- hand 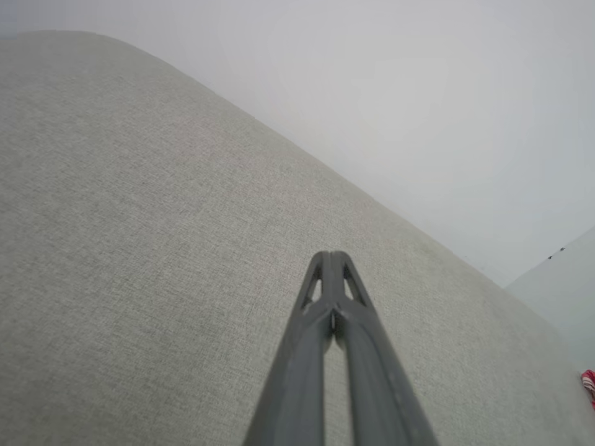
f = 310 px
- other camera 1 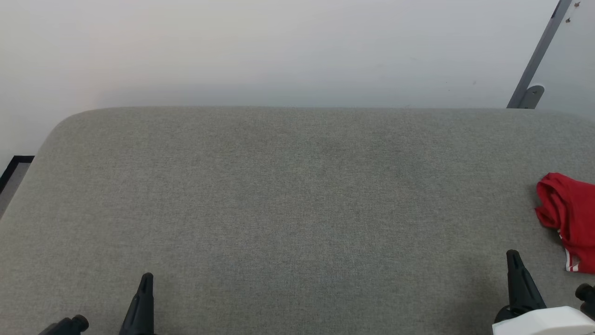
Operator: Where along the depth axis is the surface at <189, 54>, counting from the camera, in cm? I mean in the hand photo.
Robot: 58.0
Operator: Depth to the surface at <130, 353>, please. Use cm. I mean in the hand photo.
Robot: 17.4
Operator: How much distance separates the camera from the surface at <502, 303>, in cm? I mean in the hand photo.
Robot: 47.2
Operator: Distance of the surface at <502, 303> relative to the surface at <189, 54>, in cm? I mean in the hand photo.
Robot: 71.5
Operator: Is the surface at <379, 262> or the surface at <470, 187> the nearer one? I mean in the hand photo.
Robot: surface at <379, 262>
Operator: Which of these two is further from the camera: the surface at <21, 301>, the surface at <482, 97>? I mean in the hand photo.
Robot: surface at <482, 97>
